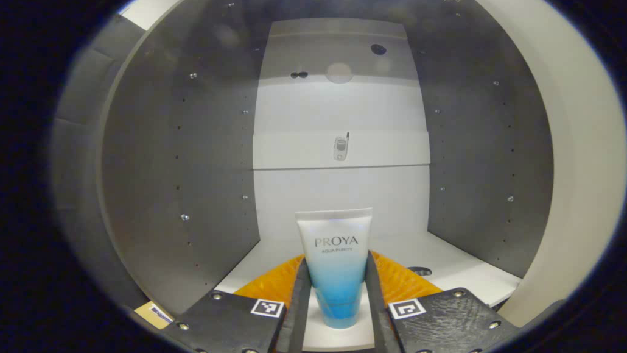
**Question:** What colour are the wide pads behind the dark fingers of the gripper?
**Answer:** They are orange.

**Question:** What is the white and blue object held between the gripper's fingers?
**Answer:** It is a squeeze tube with the brand name PROYA on it.

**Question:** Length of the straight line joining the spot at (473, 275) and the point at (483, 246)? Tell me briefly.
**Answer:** Just about 53 mm.

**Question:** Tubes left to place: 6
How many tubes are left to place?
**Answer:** There are 6 tubes left to place.

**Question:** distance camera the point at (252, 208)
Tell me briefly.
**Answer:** Roughly 373 mm.

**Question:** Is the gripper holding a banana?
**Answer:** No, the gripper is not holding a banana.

